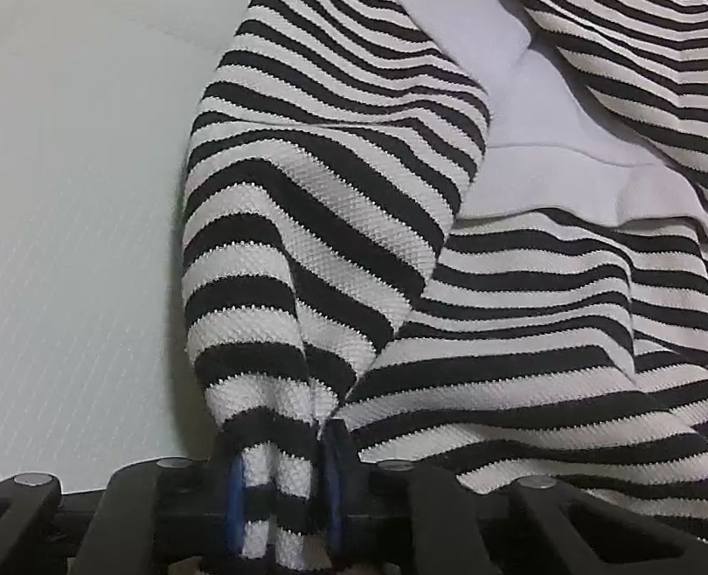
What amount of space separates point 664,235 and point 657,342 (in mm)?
49

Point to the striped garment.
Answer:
[549, 324]

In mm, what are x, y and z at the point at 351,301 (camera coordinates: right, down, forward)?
(-1, 3, 157)

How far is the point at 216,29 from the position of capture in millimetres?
228

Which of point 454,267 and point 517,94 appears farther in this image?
point 517,94

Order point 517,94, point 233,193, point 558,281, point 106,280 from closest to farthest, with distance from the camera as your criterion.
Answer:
point 233,193 → point 106,280 → point 558,281 → point 517,94

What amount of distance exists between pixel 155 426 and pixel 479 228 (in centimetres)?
11.9

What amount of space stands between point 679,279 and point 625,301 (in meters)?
0.053

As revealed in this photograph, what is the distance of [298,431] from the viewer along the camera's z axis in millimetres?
129

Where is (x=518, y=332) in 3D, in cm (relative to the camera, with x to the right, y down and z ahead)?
(4.9, 1.3, 18.8)

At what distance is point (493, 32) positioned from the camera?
262 millimetres

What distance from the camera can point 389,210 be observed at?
16.1 centimetres

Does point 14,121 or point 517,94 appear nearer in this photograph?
point 14,121

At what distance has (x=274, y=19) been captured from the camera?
19.2 cm

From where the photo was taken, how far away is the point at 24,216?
0.576 feet

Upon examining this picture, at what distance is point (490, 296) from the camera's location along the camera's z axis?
197 millimetres

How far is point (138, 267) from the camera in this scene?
18.1 cm

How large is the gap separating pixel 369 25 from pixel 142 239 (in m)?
0.105
